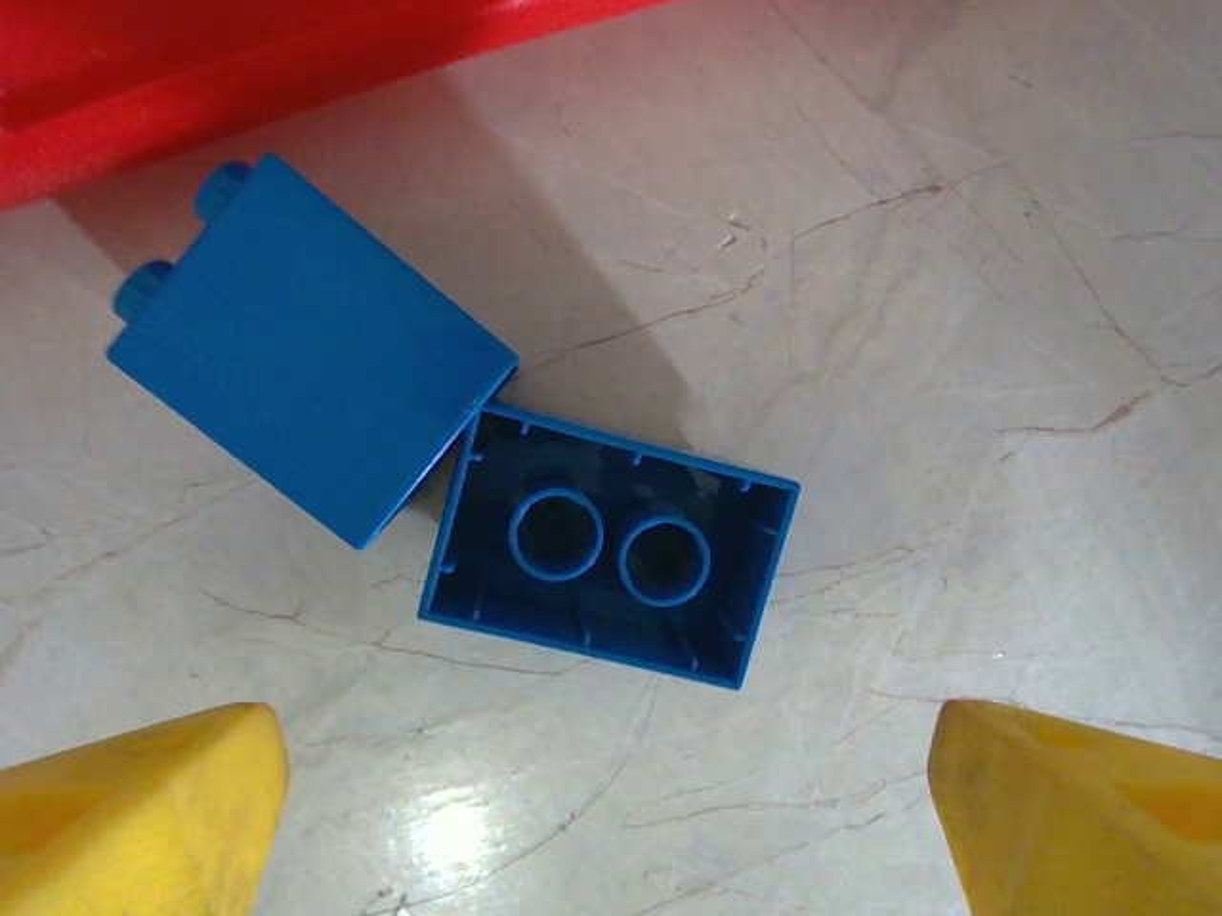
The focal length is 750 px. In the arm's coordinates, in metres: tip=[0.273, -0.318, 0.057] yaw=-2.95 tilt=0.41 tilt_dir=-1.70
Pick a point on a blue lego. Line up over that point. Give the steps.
Blue lego: at (587, 542)
Where the gripper would land: (574, 650)
Error right in the picture ≈ -0.001 m
Error up in the picture ≈ 0.023 m
Picture right, in the arm's axes = (cos(yaw), sin(yaw)) = (cos(-2.95), sin(-2.95)) = (-0.982, -0.190)
Picture up, in the arm's axes = (-sin(yaw), cos(yaw)) = (0.190, -0.982)
Move = error right × picture right + error up × picture up = -0.001 × (-0.982, -0.190) + 0.023 × (0.190, -0.982) = (0.005, -0.022) m
New position = tip + move = (0.273, -0.318) + (0.005, -0.022) = (0.278, -0.340) m
Length of the move = √(0.005² + (-0.022)²) = 0.023 m
Already lined up (within 0.02 m)? 0.023 ≥ 0.02, so no
